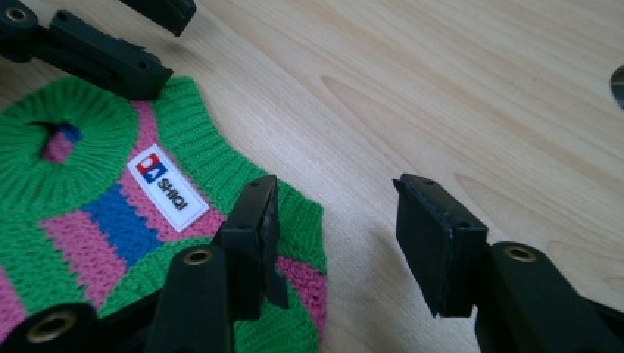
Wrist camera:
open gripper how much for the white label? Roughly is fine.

13mm.

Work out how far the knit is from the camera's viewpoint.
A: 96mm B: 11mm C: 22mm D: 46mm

A

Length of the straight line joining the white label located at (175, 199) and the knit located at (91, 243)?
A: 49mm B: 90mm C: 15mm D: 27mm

D

